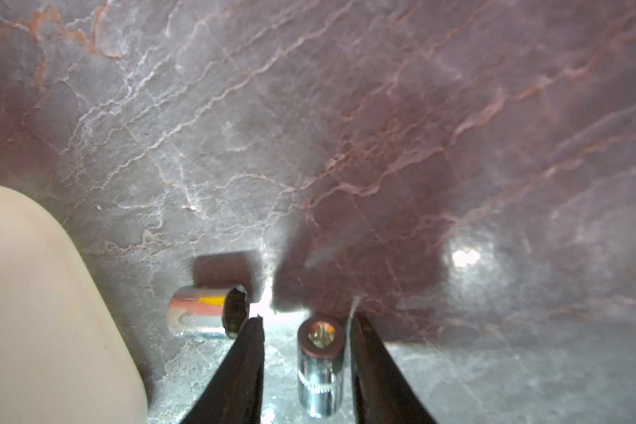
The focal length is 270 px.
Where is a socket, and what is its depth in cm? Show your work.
Position in the image: (320, 364)
Endpoints: (297, 366), (345, 366)
Size in the image = 345 - 297 = 48 px
Physical size: about 1.6 cm
Depth = focal length * physical size / size in the image = 270 * 1.6 / 48 = 9.0 cm
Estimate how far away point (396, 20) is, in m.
0.068
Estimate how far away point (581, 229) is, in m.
0.070
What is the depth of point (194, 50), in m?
0.084
